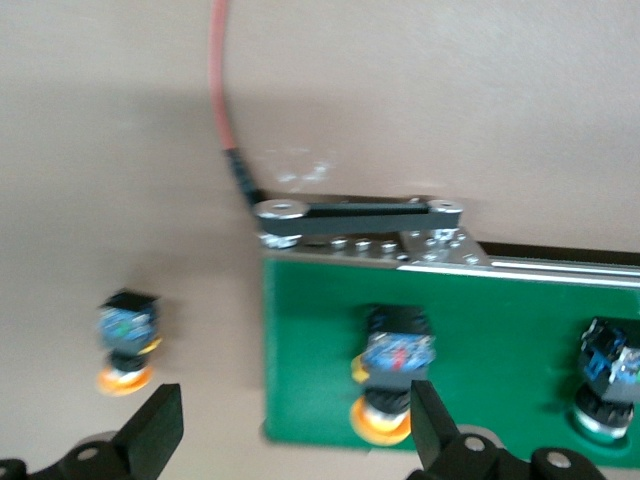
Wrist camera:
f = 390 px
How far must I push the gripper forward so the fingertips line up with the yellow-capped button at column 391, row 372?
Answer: Looks like 0.056 m.
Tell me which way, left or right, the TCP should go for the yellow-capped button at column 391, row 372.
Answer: Looks like right.
